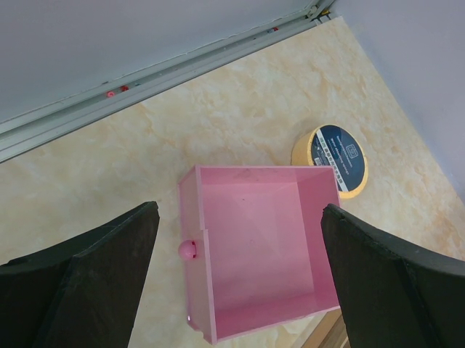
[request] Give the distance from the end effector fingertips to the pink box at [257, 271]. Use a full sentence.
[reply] The pink box at [257, 271] sits 20.3 cm from the gripper's fingertips.
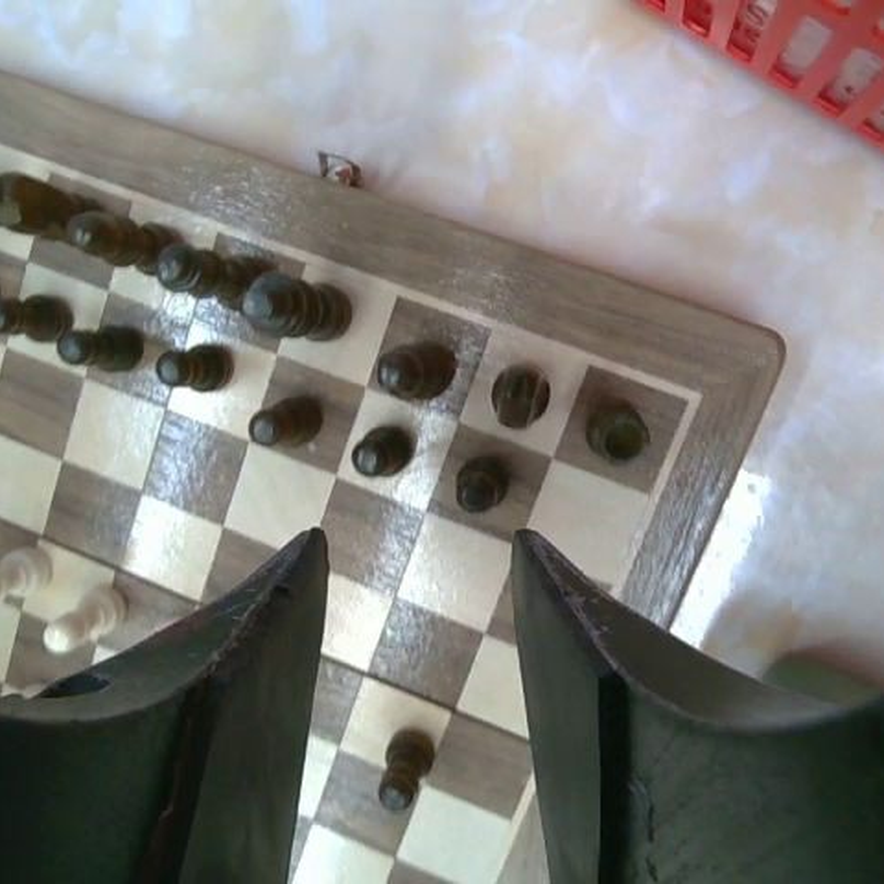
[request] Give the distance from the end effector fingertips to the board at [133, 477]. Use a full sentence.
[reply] The board at [133, 477] sits 13.4 cm from the gripper's fingertips.
